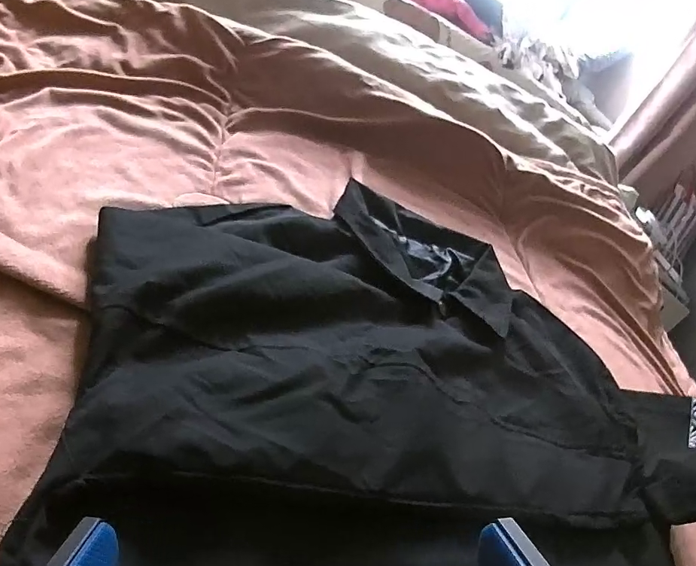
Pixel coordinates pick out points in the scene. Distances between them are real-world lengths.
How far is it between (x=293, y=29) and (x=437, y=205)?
426mm

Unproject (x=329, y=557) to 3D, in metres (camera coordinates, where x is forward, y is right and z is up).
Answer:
(0.178, -0.006, -0.118)

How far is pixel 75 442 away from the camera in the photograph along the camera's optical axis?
0.149 meters

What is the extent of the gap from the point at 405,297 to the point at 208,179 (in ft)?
0.635

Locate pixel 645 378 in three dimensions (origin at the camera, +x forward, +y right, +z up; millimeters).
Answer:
(554, 423, -106)

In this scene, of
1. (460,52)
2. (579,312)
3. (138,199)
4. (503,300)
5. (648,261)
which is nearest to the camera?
(138,199)

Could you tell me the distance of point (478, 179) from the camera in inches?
24.82

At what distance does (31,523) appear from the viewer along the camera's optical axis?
0.398ft

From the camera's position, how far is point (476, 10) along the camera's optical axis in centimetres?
134.6

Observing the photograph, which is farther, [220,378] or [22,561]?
[220,378]

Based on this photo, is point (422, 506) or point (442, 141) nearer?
point (422, 506)

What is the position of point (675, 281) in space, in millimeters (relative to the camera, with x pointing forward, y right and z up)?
(1413, 1200, 84)

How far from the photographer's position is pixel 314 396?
21.6 centimetres

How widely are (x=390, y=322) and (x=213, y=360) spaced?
0.135 metres

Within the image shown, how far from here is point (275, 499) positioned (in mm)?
179

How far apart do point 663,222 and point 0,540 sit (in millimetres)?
1903

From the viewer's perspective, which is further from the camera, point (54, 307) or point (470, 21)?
point (470, 21)

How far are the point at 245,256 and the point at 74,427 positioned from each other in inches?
5.83

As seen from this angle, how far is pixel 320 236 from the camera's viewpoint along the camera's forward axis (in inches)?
13.38

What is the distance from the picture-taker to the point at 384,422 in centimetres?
22.6

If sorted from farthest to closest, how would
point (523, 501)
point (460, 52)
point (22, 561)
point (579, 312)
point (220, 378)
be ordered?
1. point (460, 52)
2. point (579, 312)
3. point (523, 501)
4. point (220, 378)
5. point (22, 561)

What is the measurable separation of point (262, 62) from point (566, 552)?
23.15 inches

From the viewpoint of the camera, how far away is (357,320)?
296mm
